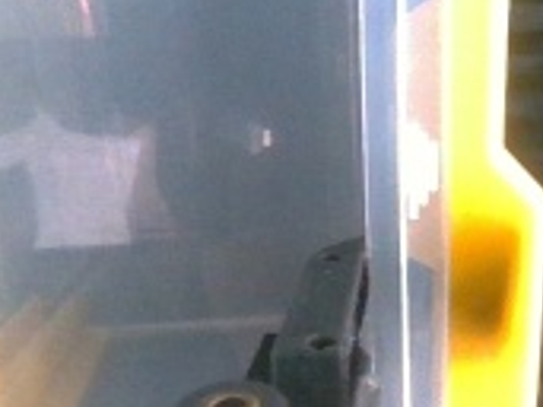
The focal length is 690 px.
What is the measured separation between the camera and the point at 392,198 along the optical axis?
8.2cm

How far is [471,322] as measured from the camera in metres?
0.09

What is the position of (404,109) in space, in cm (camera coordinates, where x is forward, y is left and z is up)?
(8.0, -1.6, 1.1)

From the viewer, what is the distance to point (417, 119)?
80 millimetres

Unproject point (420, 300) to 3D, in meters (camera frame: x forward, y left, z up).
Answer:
(0.086, -0.019, -0.012)

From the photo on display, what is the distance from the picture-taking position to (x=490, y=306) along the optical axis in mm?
86

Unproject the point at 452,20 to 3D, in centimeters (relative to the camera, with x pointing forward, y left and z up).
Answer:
(7.8, -2.1, 2.1)

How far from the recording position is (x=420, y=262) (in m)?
0.09

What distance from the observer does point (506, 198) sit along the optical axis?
0.284 ft

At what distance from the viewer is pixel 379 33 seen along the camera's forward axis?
7.7 cm

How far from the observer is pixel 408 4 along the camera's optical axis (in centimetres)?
7.7

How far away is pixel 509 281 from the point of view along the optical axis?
8.8cm
